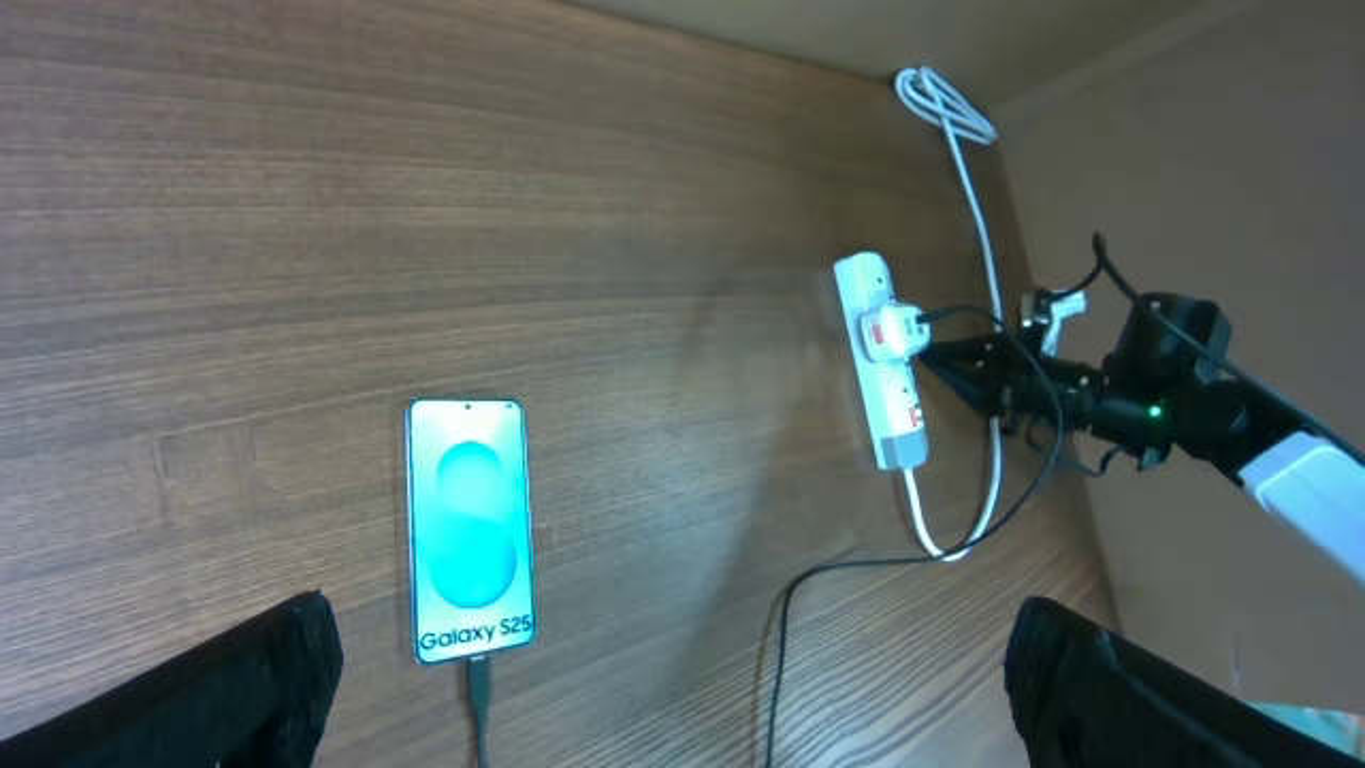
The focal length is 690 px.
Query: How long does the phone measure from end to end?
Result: 14.3 cm
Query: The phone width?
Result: 6.7 cm
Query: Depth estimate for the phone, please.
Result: 39.0 cm
